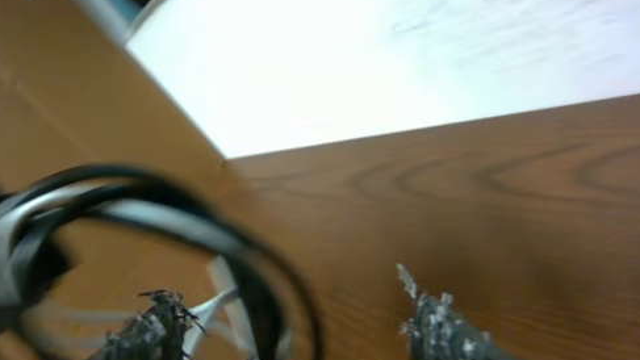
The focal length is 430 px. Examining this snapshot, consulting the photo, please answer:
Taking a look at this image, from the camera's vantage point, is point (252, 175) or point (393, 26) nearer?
point (393, 26)

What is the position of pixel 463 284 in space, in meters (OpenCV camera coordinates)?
(0.124, 0.091, 0.380)

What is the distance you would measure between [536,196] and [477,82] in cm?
16.8

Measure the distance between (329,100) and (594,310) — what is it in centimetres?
46.8

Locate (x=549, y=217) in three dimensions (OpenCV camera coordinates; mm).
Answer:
(197, 32, 382)

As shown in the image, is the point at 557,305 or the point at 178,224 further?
the point at 557,305

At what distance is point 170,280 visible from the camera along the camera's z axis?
72.6 cm

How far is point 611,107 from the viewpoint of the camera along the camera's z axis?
43.5 centimetres

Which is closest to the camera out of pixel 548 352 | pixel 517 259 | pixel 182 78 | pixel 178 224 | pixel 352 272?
pixel 178 224

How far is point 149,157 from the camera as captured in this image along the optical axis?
935mm

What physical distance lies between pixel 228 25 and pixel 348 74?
22.4cm

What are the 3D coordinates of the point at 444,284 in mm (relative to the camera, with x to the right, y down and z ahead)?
(111, 94, 391)

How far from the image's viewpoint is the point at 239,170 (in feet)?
3.075

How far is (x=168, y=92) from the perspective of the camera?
0.968 meters

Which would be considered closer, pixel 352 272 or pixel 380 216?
pixel 352 272

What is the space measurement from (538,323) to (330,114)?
1.517ft

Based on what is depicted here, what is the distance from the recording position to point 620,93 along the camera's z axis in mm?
437

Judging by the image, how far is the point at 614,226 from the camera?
0.340m

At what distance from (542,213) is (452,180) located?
116 mm

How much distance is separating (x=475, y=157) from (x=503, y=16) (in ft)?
0.492

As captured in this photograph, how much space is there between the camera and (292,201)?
0.681 m

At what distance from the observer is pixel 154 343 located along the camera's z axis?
8.4cm

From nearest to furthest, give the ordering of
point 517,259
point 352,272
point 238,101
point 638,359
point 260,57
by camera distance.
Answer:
point 638,359 → point 517,259 → point 352,272 → point 260,57 → point 238,101
